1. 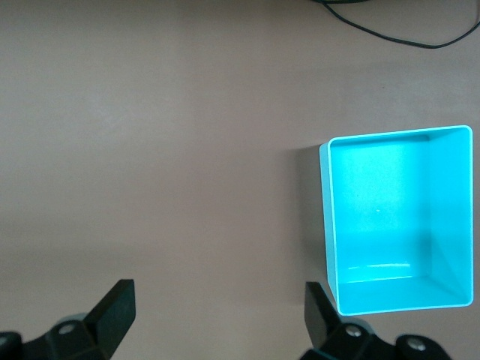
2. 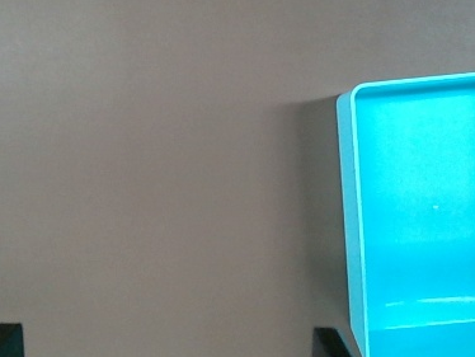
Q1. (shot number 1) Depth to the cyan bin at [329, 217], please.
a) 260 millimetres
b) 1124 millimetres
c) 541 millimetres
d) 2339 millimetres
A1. c

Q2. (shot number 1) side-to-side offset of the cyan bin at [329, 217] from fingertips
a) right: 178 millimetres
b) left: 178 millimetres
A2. a

